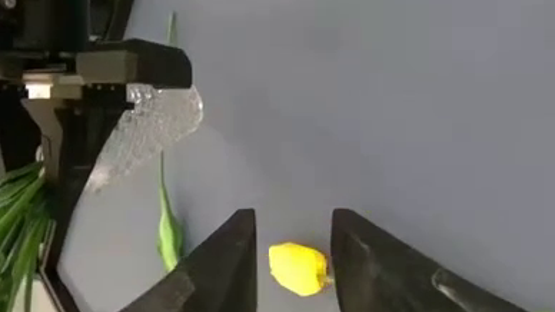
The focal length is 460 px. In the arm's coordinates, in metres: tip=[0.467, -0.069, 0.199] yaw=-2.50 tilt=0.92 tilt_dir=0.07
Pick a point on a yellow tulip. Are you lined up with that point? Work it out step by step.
Yellow tulip: at (298, 268)
Going straight down, the gripper lands at: (544, 211)
Offset right in the picture ≈ -0.144 m
Offset up in the picture ≈ -0.041 m
Picture right, in the arm's axes = (cos(yaw), sin(yaw)) = (cos(-2.50), sin(-2.50)) = (-0.801, -0.598)
Picture up, in the arm's axes = (-sin(yaw), cos(yaw)) = (0.598, -0.801)
Move = offset right × picture right + offset up × picture up = -0.144 × (-0.801, -0.598) + (-0.041) × (0.598, -0.801) = (0.091, 0.119) m
New position = tip + move = (0.467, -0.069) + (0.091, 0.119) = (0.558, 0.050) m
Length of the move = √(0.091² + 0.119²) = 0.150 m
Lined up (within 0.02 m)? 0.150 ≥ 0.02, so no
